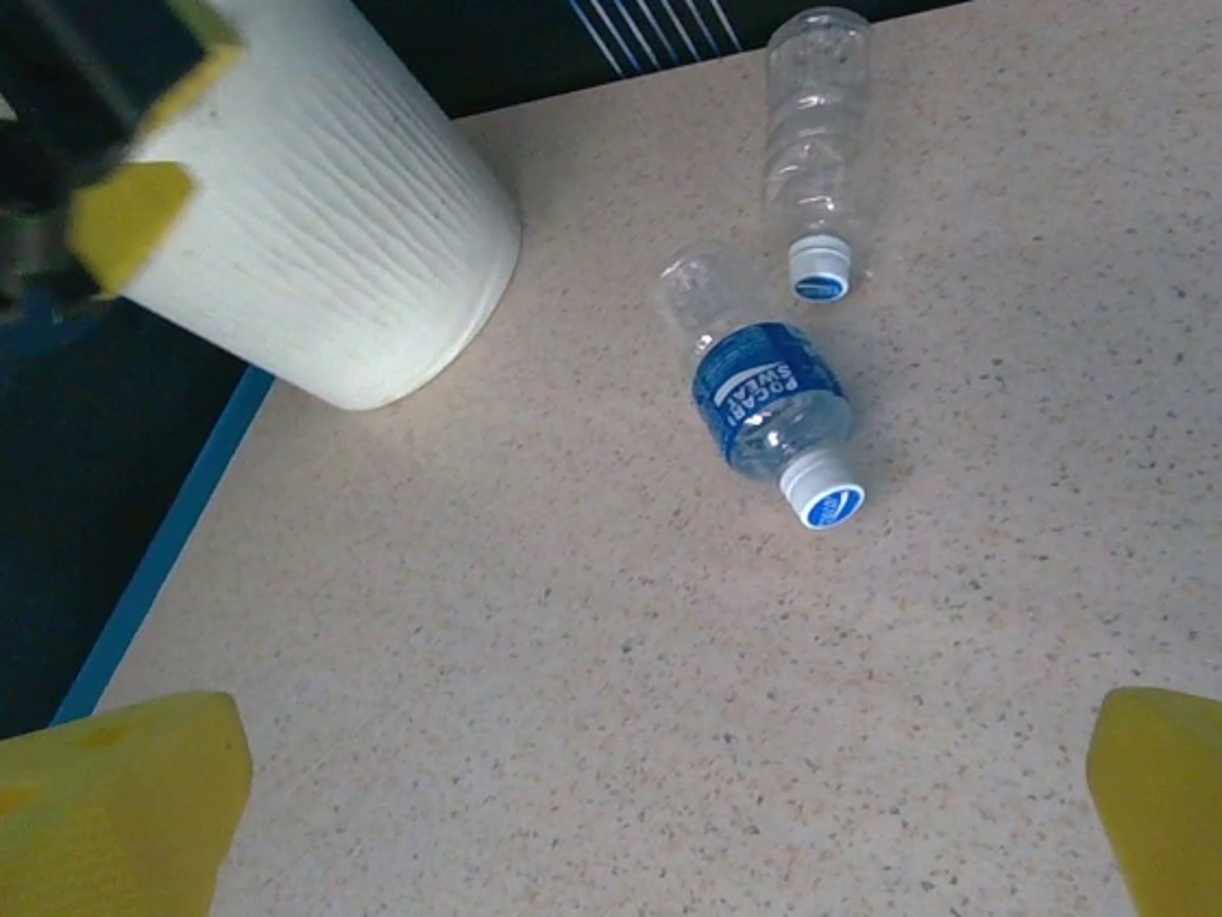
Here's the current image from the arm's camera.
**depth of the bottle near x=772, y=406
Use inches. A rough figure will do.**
14 in

